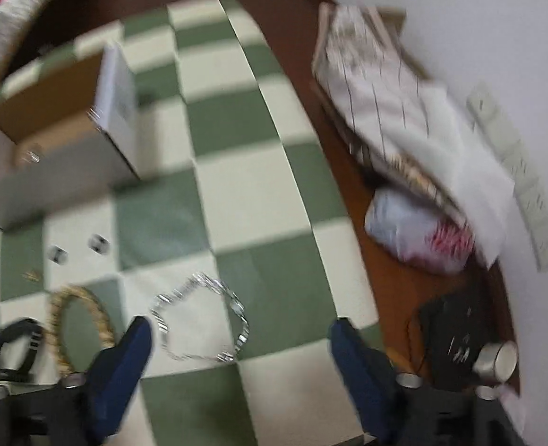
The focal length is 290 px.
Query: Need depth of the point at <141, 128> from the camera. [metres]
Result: The point at <141, 128> appears at a camera distance of 0.254 metres.
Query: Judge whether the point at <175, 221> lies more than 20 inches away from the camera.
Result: no
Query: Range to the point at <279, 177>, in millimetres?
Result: From the lens, the point at <279, 177> is about 238 millimetres away.
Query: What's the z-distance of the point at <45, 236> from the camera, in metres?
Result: From the lens, the point at <45, 236> is about 0.210 metres away.
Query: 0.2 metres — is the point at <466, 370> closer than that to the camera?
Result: no
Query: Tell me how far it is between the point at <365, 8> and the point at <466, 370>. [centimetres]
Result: The point at <365, 8> and the point at <466, 370> are 94.8 centimetres apart.
